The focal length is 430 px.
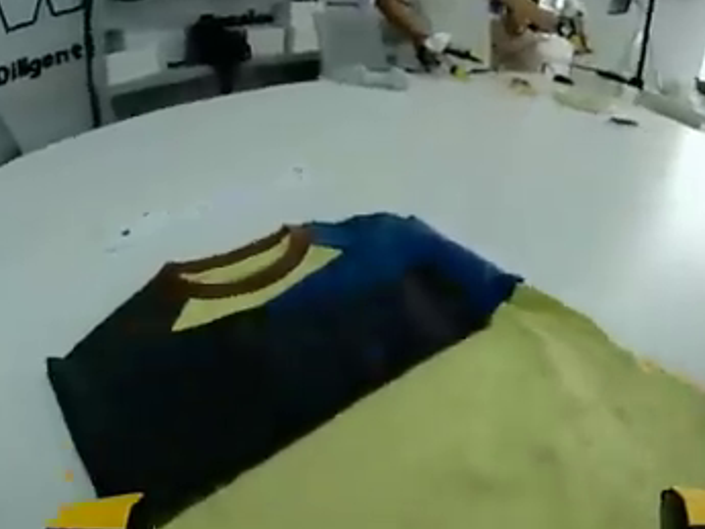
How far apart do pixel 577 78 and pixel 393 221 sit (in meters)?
1.795

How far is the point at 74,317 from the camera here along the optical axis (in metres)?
0.305

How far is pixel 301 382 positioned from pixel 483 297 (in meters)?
0.156

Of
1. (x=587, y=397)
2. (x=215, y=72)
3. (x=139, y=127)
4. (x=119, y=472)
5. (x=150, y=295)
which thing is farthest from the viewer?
(x=215, y=72)

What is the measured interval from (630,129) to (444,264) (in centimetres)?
101.4

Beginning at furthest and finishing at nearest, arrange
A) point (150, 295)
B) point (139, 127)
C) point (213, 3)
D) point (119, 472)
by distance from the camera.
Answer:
point (213, 3) > point (139, 127) > point (150, 295) > point (119, 472)

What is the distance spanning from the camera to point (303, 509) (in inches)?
7.38

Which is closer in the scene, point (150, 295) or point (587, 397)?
point (587, 397)

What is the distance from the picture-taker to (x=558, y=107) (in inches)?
42.58

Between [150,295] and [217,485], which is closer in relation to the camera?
[217,485]

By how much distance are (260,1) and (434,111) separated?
7.435ft

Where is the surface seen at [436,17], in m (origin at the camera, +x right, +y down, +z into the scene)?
(0.258, -0.861, 1.304)

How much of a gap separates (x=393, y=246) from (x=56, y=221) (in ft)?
1.372

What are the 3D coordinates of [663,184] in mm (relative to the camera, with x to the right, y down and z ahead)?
(540, -157, 615)

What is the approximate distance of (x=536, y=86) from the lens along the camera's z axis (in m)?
1.368

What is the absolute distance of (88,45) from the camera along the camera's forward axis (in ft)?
6.122

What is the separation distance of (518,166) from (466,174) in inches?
4.12

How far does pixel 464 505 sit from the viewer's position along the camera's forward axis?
0.615ft

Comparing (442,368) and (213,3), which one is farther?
(213,3)

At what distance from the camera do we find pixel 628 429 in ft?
0.713

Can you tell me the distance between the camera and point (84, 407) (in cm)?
22.6

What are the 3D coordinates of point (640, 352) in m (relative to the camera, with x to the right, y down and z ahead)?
(0.220, 0.064, 0.275)

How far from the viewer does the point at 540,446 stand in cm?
21.5
